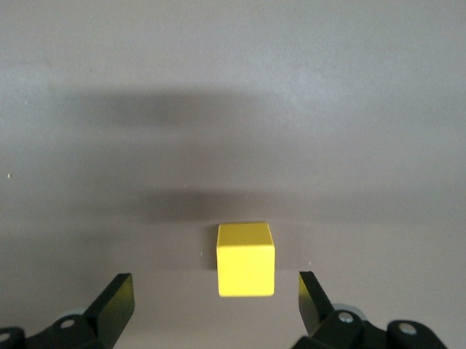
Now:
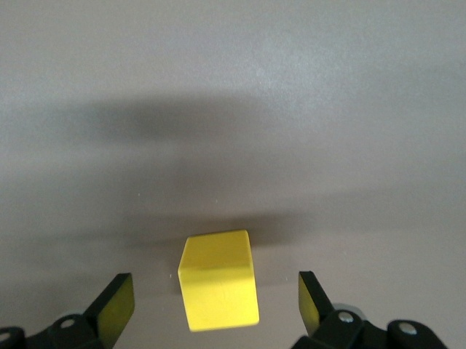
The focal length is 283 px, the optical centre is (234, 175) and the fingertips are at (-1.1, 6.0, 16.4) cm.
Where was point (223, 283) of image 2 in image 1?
[249, 261]
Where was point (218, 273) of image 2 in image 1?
[246, 253]
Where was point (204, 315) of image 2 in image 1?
[232, 284]
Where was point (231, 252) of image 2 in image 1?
[256, 238]
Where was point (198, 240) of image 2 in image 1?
[228, 226]
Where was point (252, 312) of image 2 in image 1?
[269, 286]
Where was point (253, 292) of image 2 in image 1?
[272, 270]
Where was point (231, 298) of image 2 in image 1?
[254, 274]
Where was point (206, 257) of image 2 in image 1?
[236, 240]
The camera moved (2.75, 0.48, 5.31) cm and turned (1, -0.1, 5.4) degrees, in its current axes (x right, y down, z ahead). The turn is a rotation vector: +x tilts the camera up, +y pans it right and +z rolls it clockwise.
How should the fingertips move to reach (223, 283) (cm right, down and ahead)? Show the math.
In image 1: (249, 261)
Lens distortion: small
With the camera's turn undone = (249, 261) rotated by (-1, 0.1, -5.4) degrees = (258, 265)
Parallax in x = 258 - 223 = 35 px
Pixels from centre = 258 - 234 = 24 px
Depth = (focal length · move right - pixels from centre · move ahead) / parallax = (283 · 2.75 - 24 · 5.31) / 35 = (778.25 - 127.44) / 35 = 650.81 / 35 = 18.6 cm
Right of the camera = (x - centre x) · depth / focal length = (223 - 234) · 18.6 / 283 = -0.7 cm
Down from the camera = (y - centre y) · depth / focal length = (283 - 175) · 18.6 / 283 = 7.1 cm
From the fingertips = (right, down, depth) - fingertips = (-0.7, 7.1, 18.6) - (-1.1, 6.0, 16.4) = (0.4, 1.1, 2.2) cm
If I closed now, would that point be between the fingertips? no
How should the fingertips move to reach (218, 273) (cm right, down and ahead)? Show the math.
In image 1: (246, 253)
Lens distortion: small
With the camera's turn undone = (246, 253) rotated by (-1, 0.1, -5.4) degrees = (254, 257)
Parallax in x = 254 - 218 = 36 px
Pixels from centre = 254 - 234 = 20 px
Depth = (focal length · move right - pixels from centre · move ahead) / parallax = (283 · 2.75 - 20 · 5.31) / 36 = (778.25 - 106.2) / 36 = 672.05 / 36 = 18.7 cm
Right of the camera = (x - centre x) · depth / focal length = (218 - 234) · 18.7 / 283 = -1.1 cm
Down from the camera = (y - centre y) · depth / focal length = (273 - 175) · 18.7 / 283 = 6.5 cm
From the fingertips = (right, down, depth) - fingertips = (-1.1, 6.5, 18.7) - (-1.1, 6.0, 16.4) = (0.0, 0.5, 2.3) cm
If I closed now, would that point be between the fingertips? no
